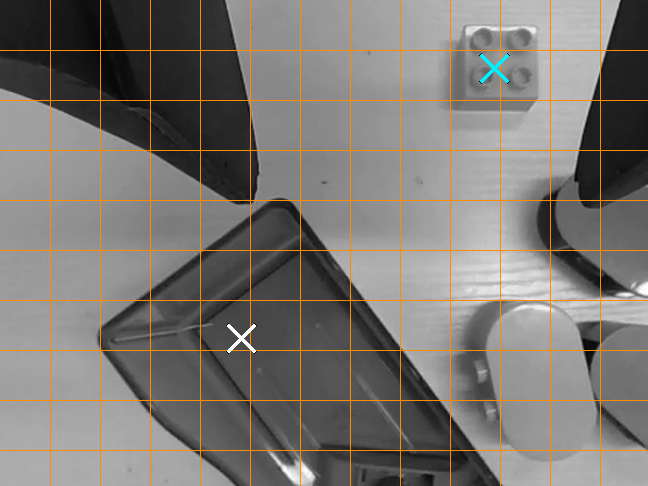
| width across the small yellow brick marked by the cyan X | 3.3 cm |
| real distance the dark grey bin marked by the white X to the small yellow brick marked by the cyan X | 15.8 cm |
